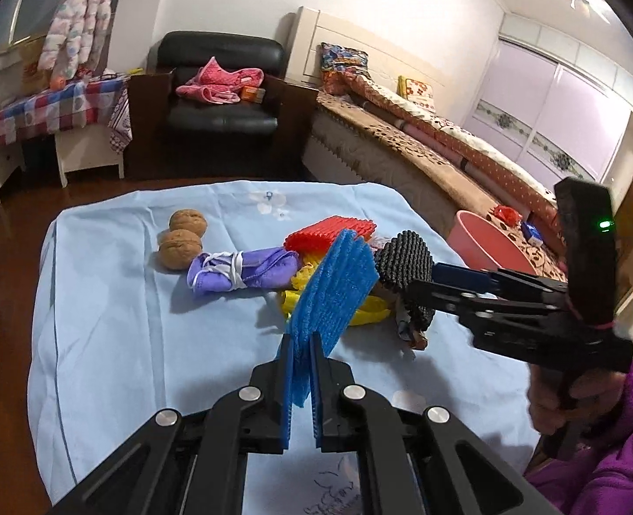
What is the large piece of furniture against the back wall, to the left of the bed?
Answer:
It is a black armchair with dark brown sides.
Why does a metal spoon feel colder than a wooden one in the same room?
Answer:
Metal conducts heat away from your hand faster than wood does.
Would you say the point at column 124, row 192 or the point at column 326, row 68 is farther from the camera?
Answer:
point at column 326, row 68
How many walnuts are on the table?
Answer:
Three walnuts
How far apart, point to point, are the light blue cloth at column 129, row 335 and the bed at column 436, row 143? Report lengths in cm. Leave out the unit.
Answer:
121.6
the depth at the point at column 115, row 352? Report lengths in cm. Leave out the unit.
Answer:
14.1
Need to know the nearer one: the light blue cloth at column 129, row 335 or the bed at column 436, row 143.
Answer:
light blue cloth
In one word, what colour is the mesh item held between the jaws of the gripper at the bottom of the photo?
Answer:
Blue
